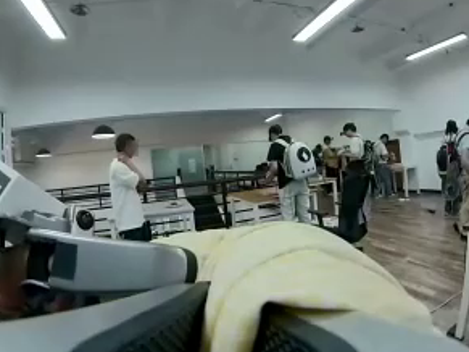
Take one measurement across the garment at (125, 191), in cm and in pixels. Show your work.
Actual size ≈ 60.6 cm
Edge pixels: (123, 163), (129, 230)
Size in pixels = √((129 - 123)² + (230 - 163)²) = 67 px
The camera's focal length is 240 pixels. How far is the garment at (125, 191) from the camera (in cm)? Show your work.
Depth = focal length × actual size / size in pixels = 240 × 60.6 / 67 = 217.1 cm
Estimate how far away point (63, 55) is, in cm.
330.0
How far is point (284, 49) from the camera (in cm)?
423.4
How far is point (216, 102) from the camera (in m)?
3.940
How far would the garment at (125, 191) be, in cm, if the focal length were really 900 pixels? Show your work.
Depth = focal length × actual size / size in pixels = 900 × 60.6 / 67 = 814.0 cm
